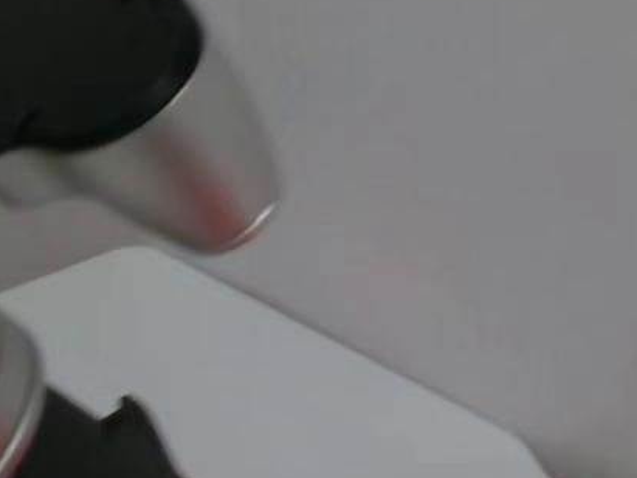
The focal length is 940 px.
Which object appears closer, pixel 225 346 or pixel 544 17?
pixel 544 17

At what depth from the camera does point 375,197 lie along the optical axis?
1.951ft

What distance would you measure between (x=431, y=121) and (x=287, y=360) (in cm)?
21.5

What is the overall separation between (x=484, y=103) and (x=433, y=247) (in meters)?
0.106

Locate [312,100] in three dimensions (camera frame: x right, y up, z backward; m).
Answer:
(-0.004, 0.089, -0.600)

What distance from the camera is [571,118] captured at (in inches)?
18.72

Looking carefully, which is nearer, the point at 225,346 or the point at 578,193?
the point at 578,193

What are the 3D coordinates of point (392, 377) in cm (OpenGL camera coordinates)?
(5.1, -9.5, -64.3)

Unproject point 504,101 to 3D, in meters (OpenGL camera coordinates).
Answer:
(0.099, 0.073, -0.499)

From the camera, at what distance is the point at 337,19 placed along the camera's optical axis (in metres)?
0.560

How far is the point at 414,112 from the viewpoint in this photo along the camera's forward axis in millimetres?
545

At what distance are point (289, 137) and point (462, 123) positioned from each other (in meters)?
0.145

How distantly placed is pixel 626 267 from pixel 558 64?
0.364 ft

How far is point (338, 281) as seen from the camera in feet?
2.140

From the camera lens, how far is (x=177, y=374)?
644 mm

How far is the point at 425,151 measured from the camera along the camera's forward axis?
1.808 feet

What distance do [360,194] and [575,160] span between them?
0.160m

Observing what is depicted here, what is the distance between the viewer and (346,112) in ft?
1.915

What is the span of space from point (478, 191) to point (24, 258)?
1.730 feet

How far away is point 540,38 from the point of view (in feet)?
1.543
